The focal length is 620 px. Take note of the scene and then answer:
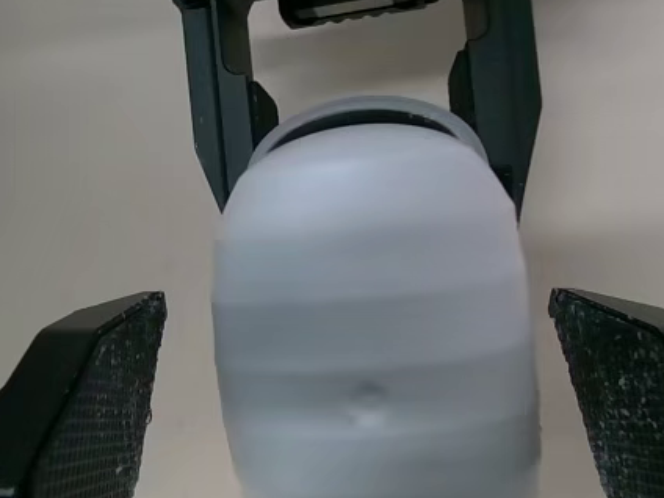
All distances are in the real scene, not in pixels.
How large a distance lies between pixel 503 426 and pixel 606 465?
1.4 centimetres

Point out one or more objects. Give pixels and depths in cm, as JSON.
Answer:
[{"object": "case", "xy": [370, 390], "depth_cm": 8.1}]

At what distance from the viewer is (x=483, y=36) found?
0.127 m

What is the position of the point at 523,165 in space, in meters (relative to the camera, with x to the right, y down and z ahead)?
(0.039, -0.017, 0.127)

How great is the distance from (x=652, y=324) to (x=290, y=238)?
0.047 m

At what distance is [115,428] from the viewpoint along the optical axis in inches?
2.97

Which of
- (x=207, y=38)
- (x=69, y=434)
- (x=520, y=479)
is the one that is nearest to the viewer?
(x=69, y=434)

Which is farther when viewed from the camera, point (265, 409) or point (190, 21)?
point (190, 21)

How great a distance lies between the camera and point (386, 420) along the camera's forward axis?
0.265 ft

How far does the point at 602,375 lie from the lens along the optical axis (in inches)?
3.38

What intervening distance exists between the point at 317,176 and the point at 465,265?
25mm

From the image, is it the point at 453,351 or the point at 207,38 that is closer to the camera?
the point at 453,351

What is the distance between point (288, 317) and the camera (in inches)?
3.29

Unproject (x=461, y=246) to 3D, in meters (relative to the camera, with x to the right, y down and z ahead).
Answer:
(0.018, 0.000, 0.085)

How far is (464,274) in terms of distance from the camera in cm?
8.4

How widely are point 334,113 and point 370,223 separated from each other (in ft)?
0.104

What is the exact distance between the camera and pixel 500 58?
0.413ft

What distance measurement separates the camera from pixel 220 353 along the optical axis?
0.295ft
